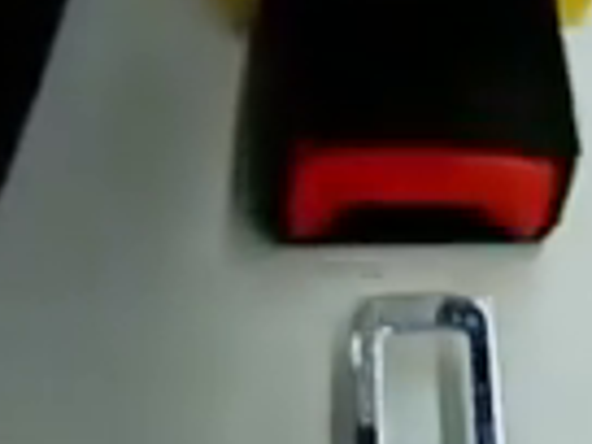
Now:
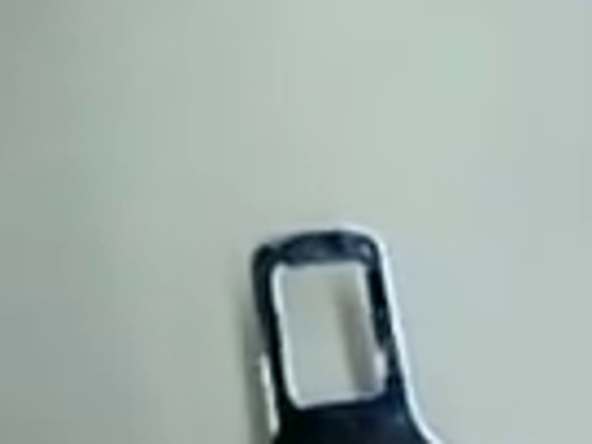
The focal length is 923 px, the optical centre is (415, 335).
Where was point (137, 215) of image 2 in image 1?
out of view
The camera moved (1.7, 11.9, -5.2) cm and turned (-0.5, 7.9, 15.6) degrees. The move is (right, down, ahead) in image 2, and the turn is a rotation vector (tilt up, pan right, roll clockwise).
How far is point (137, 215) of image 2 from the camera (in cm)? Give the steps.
Match in image 1: out of view, so can't triangulate
Estimated depth ≈ 16.6 cm
